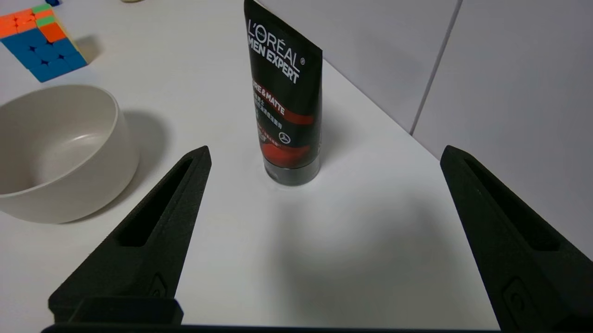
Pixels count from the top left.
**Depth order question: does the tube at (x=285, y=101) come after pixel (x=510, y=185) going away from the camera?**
No

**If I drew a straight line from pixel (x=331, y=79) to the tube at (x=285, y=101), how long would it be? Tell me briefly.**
Just about 17.5 cm.

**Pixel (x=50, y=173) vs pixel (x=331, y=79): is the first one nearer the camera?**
Yes

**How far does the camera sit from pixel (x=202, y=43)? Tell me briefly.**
Roughly 38.6 cm.

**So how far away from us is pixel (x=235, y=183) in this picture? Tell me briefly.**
Looks like 26.6 cm.

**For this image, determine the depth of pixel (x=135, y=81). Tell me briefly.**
Around 34.8 cm.

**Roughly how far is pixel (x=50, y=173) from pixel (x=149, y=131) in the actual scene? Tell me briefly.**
Roughly 9.0 cm in a straight line.

